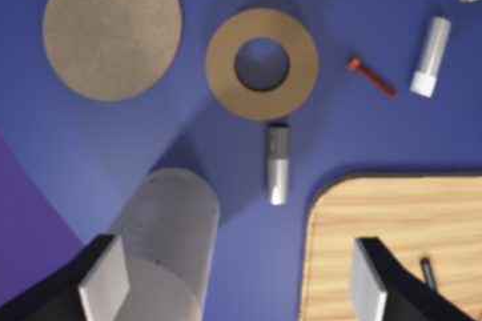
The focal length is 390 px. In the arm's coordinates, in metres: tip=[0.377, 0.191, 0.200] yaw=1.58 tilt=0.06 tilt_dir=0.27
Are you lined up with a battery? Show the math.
Battery: pixel (277, 163)
Going straight down, the gripper lands at: (244, 143)
Offset right in the picture ≈ 0.020 m
Offset up in the picture ≈ -0.008 m
Picture right, in the arm's axes = (cos(yaw), sin(yaw)) = (cos(1.58), sin(1.58)) = (-0.009, 1.000)
Picture up, in the arm's axes = (-sin(yaw), cos(yaw)) = (-1.000, -0.009)
Move = offset right × picture right + offset up × picture up = 0.020 × (-0.009, 1.000) + (-0.008) × (-1.000, -0.009) = (0.008, 0.020) m
Goal = tip + move = (0.377, 0.191) + (0.008, 0.020) = (0.385, 0.211) m
Distance to move = √(0.008² + 0.020²) = 0.022 m
Lined up (within 0.02 m)? 0.022 ≥ 0.02, so no
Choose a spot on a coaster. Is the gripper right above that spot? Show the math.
Coaster: pixel (112, 25)
Going straight down, the gripper lands at: (244, 143)
Offset right in the picture ≈ -0.082 m
Offset up in the picture ≈ 0.078 m
Picture right, in the arm's axes = (cos(yaw), sin(yaw)) = (cos(1.58), sin(1.58)) = (-0.009, 1.000)
Picture up, in the arm's axes = (-sin(yaw), cos(yaw)) = (-1.000, -0.009)
Move = offset right × picture right + offset up × picture up = -0.082 × (-0.009, 1.000) + 0.078 × (-1.000, -0.009) = (-0.077, -0.083) m
Goal = tip + move = (0.377, 0.191) + (-0.077, -0.083) = (0.300, 0.108) m
Distance to move = √((-0.077)² + (-0.083)²) = 0.113 m
Lined up (within 0.02 m)? 0.113 ≥ 0.02, so no
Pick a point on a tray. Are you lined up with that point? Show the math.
Tray: pixel (414, 229)
Going straight down, the gripper lands at: (244, 143)
Offset right in the picture ≈ 0.123 m
Offset up in the picture ≈ -0.065 m
Picture right, in the arm's axes = (cos(yaw), sin(yaw)) = (cos(1.58), sin(1.58)) = (-0.009, 1.000)
Picture up, in the arm's axes = (-sin(yaw), cos(yaw)) = (-1.000, -0.009)
Move = offset right × picture right + offset up × picture up = 0.123 × (-0.009, 1.000) + (-0.065) × (-1.000, -0.009) = (0.064, 0.124) m
Goal = tip + move = (0.377, 0.191) + (0.064, 0.124) = (0.441, 0.315) m
Distance to move = √(0.064² + 0.124²) = 0.140 m
Lined up (within 0.02 m)? 0.140 ≥ 0.02, so no
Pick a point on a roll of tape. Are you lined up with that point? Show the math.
Roll of tape: pixel (266, 99)
Going straight down, the gripper lands at: (244, 143)
Offset right in the picture ≈ 0.013 m
Offset up in the picture ≈ 0.032 m
Picture right, in the arm's axes = (cos(yaw), sin(yaw)) = (cos(1.58), sin(1.58)) = (-0.009, 1.000)
Picture up, in the arm's axes = (-sin(yaw), cos(yaw)) = (-1.000, -0.009)
Move = offset right × picture right + offset up × picture up = 0.013 × (-0.009, 1.000) + 0.032 × (-1.000, -0.009) = (-0.032, 0.013) m
Goal = tip + move = (0.377, 0.191) + (-0.032, 0.013) = (0.345, 0.204) m
Distance to move = √((-0.032)² + 0.013²) = 0.035 m
Lined up (within 0.02 m)? 0.035 ≥ 0.02, so no
